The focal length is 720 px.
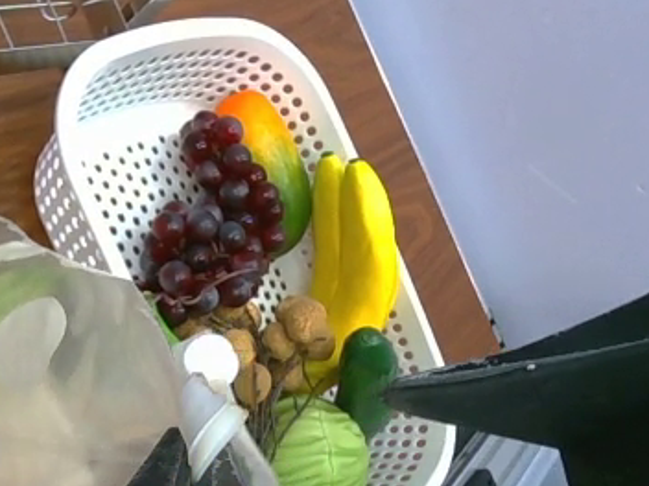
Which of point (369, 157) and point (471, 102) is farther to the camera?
point (471, 102)

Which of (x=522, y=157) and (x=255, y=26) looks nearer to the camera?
(x=255, y=26)

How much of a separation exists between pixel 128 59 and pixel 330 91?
315 mm

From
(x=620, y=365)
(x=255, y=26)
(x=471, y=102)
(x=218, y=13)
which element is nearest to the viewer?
(x=620, y=365)

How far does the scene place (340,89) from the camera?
0.724 m

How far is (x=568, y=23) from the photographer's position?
73.5 centimetres

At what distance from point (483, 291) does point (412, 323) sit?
1.117 ft

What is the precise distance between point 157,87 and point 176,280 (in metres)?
0.146

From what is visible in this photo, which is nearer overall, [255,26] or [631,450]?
[631,450]

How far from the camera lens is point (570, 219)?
793 millimetres

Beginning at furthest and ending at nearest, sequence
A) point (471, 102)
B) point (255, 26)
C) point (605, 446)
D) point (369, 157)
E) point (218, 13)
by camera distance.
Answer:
point (471, 102), point (369, 157), point (218, 13), point (255, 26), point (605, 446)

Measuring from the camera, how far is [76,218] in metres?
0.386

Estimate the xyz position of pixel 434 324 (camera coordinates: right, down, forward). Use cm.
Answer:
(10.8, 8.3, 73.0)

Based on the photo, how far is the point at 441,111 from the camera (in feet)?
2.728

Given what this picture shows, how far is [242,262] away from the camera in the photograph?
45.3 cm

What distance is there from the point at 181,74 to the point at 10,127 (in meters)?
0.121

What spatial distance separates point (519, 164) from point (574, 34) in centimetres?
13.7

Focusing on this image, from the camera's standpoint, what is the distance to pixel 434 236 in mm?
777

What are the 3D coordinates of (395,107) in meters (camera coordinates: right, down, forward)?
(0.072, -0.140, 0.789)

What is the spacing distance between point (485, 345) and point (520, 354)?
58.5 centimetres

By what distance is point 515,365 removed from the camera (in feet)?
0.730

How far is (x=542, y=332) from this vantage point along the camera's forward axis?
850mm

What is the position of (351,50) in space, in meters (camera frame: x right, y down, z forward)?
(0.024, -0.192, 0.758)
